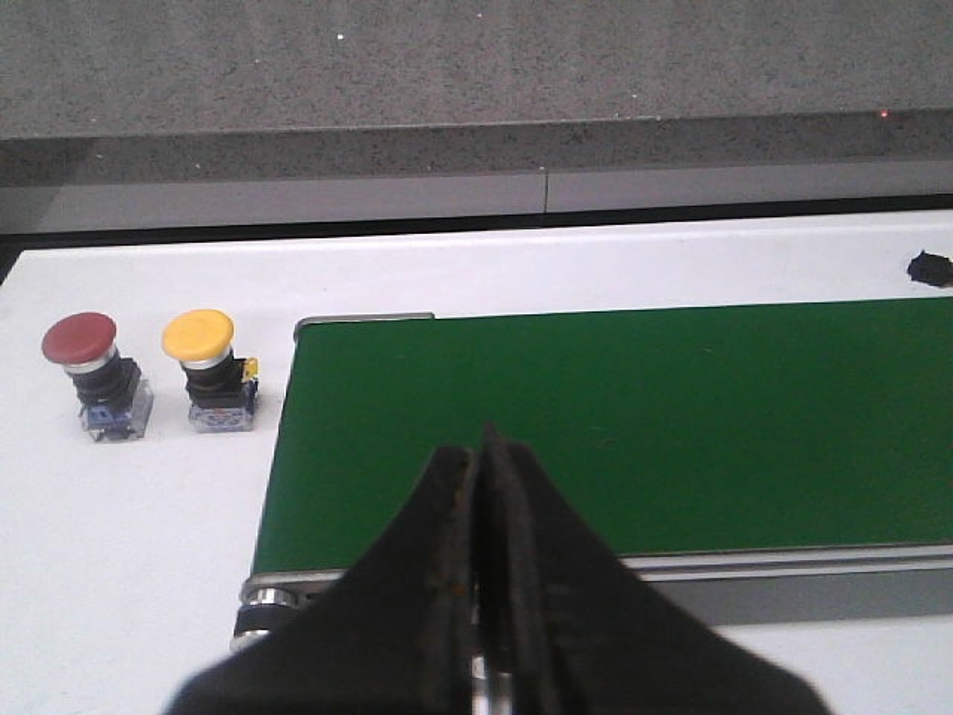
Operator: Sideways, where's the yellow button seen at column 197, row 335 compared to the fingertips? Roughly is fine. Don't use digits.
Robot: Left one hundred forty-nine millimetres.
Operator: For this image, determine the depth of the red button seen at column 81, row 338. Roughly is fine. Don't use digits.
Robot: Four hundred millimetres.
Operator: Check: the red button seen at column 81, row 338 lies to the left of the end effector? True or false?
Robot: True.
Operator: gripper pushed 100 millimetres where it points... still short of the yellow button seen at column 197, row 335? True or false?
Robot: True.
